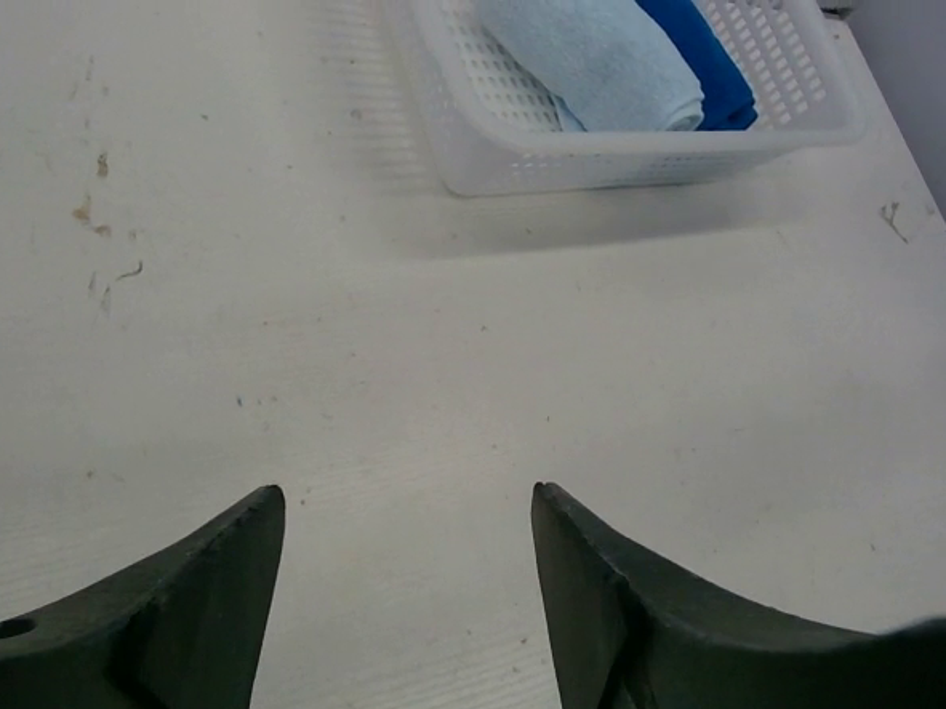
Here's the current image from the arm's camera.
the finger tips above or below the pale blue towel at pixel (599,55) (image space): below
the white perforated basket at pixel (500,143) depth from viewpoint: 318 mm
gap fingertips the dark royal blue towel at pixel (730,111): 448 mm
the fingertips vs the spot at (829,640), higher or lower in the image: higher
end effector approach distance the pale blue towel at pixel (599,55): 375 mm
